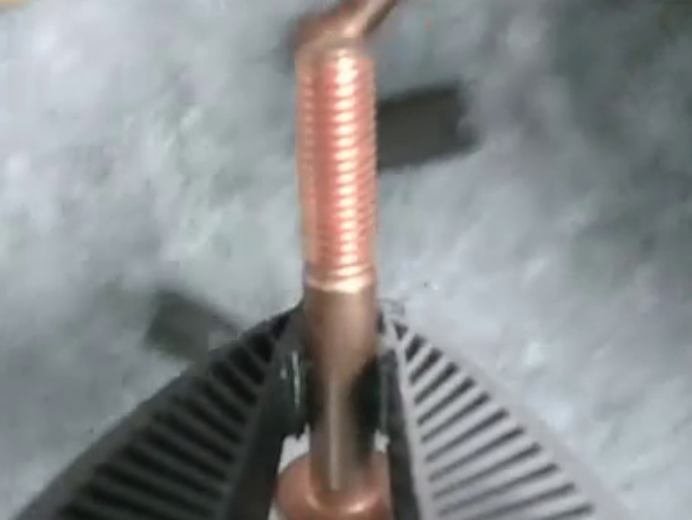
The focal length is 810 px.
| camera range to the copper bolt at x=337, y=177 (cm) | 10.7 |
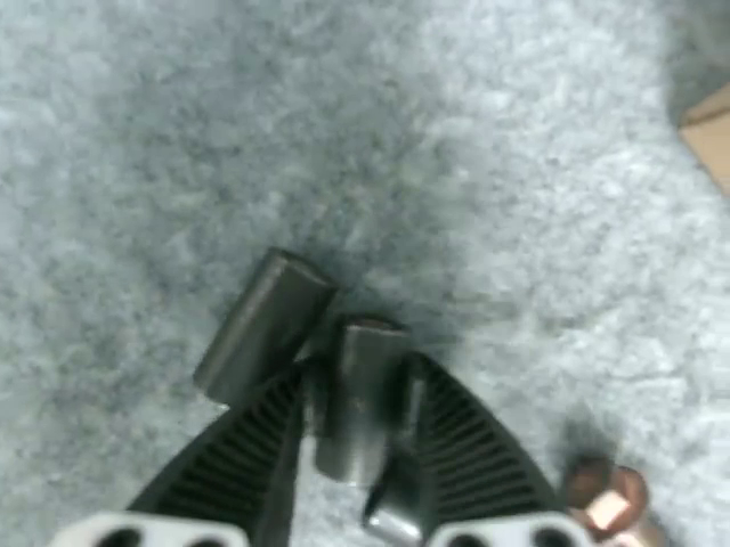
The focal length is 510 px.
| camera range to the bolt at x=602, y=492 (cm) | 11.2 |
